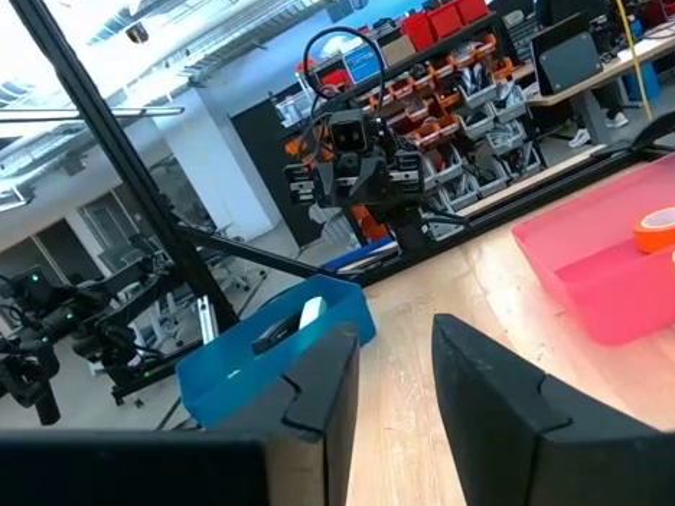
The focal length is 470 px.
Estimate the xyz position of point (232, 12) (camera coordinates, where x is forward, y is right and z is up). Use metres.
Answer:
(4.069, -0.908, 2.095)

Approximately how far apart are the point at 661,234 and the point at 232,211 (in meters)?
4.577

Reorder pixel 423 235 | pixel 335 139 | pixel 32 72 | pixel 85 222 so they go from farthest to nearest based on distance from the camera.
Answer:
1. pixel 85 222
2. pixel 32 72
3. pixel 423 235
4. pixel 335 139

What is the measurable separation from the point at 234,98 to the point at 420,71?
2.848m

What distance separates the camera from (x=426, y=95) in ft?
7.547

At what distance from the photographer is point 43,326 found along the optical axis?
78.7 centimetres

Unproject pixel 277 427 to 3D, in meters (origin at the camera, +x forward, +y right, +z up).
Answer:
(0.058, -0.007, -0.022)

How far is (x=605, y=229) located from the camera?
20.04 inches

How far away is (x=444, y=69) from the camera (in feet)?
7.279

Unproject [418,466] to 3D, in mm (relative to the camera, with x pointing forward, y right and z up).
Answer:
(361, 64, -166)

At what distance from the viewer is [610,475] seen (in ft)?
0.144

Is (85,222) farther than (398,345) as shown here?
Yes

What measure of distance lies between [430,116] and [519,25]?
25.45 inches

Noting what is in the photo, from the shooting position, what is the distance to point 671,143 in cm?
66.3

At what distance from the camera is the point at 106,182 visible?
4.453 m

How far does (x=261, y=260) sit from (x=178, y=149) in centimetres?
429.4

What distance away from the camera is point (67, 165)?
4.406m

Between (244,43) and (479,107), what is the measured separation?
3096mm

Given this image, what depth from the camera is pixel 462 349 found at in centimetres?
8.4

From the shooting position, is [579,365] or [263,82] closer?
[579,365]

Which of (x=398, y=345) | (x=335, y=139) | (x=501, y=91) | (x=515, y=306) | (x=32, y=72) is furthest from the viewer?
(x=32, y=72)

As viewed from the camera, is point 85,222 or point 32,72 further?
point 85,222

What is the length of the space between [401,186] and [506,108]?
175.9 cm
